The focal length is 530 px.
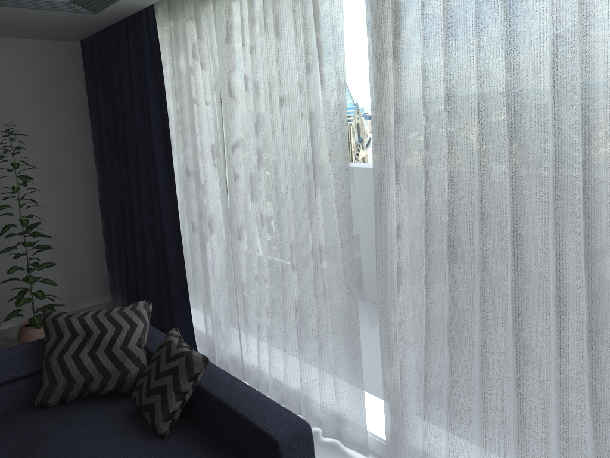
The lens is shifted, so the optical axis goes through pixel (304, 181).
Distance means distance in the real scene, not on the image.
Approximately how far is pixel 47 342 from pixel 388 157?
6.75 feet

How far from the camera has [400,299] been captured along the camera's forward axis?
2176 millimetres

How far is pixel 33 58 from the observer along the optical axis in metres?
4.56

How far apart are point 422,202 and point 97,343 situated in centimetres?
187

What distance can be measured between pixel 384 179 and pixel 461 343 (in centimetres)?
71

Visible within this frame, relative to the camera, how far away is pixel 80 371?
2717 mm

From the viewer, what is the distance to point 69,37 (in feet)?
15.0

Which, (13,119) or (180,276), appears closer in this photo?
(180,276)

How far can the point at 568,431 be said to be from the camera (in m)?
1.74

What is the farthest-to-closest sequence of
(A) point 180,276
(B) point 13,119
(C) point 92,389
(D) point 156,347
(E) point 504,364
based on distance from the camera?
1. (B) point 13,119
2. (A) point 180,276
3. (D) point 156,347
4. (C) point 92,389
5. (E) point 504,364

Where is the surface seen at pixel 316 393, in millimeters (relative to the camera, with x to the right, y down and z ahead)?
(61, 1166, 2899)

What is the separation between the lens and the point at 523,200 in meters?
1.74

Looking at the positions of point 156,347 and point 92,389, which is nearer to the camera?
point 92,389

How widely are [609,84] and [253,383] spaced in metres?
2.70

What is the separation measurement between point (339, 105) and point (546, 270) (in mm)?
1140

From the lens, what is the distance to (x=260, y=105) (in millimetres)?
2900

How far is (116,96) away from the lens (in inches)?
167

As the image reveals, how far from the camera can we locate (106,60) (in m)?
4.36

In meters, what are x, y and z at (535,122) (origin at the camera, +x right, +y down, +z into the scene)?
(0.76, -0.19, 1.73)

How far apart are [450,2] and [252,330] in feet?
7.48

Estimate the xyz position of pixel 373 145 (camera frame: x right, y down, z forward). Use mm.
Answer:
(295, -157, 2252)

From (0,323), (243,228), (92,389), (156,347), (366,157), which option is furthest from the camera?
(0,323)
